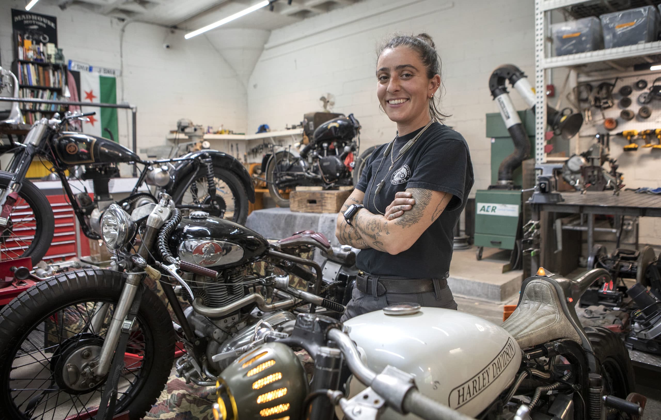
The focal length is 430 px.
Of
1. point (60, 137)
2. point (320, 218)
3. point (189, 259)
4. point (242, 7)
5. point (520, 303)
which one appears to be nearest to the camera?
point (520, 303)

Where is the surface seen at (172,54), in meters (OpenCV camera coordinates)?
(-3.11, -3.06, 8.38)

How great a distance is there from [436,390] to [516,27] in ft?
17.8

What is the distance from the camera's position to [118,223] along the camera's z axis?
5.18ft

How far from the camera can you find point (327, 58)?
7.48 metres

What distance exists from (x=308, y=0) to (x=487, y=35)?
3.10m

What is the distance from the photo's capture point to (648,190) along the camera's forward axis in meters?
3.14

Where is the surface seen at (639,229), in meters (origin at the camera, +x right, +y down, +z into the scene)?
(3.15, 0.20, 4.34)

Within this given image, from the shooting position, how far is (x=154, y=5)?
7242 millimetres

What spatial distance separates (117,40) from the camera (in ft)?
25.3

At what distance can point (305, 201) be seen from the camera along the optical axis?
4.08 meters

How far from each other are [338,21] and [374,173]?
665 cm

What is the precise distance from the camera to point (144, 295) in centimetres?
164

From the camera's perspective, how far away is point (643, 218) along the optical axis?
438 centimetres

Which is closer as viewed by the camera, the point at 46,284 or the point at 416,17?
the point at 46,284

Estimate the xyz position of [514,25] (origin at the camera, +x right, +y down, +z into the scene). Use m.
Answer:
(2.21, -2.21, 5.12)

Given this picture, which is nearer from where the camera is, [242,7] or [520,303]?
[520,303]

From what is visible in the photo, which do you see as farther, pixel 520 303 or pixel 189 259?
pixel 189 259

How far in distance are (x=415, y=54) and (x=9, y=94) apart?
133 inches

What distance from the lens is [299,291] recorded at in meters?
2.01

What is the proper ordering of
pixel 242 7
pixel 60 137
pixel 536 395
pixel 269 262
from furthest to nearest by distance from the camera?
pixel 242 7, pixel 60 137, pixel 269 262, pixel 536 395

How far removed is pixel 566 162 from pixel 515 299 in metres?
1.16

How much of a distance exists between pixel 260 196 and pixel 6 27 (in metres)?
4.59
